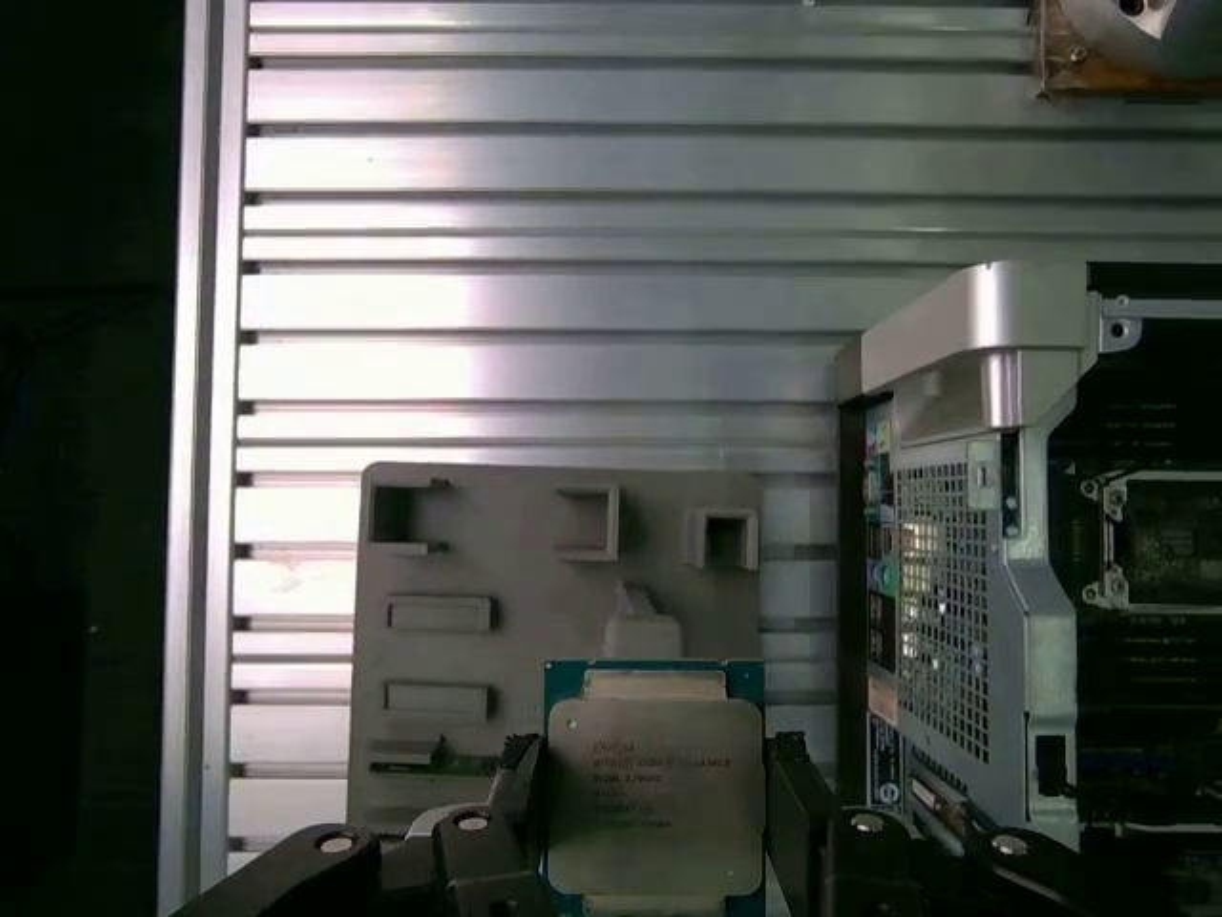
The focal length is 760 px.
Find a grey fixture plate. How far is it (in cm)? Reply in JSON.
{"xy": [478, 572], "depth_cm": 40.9}
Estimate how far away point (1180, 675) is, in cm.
39.3
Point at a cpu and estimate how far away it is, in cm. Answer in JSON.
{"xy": [655, 765], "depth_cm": 14.9}
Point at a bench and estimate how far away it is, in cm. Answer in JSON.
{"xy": [573, 190], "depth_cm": 42.7}
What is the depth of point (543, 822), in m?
0.147
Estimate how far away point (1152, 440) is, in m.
0.399
